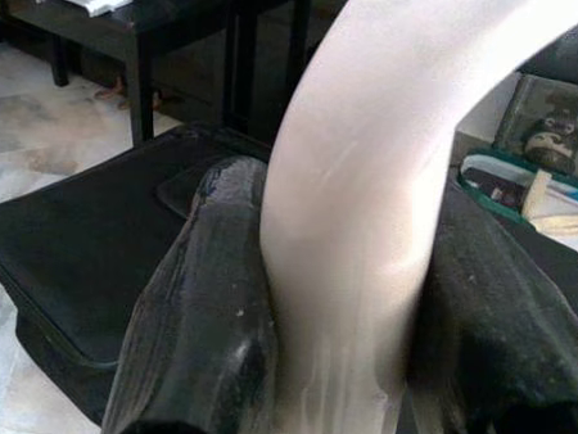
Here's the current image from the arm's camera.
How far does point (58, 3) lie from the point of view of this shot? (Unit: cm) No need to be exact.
Somewhere near 82 cm.
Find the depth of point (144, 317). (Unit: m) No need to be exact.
Estimated at 0.06 m.
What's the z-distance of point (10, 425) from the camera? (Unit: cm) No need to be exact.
74 cm or so.
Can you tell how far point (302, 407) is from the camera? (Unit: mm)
Roughly 74 mm.
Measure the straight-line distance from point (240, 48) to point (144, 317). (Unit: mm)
roughly 1049 mm
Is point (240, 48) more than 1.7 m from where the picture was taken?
no
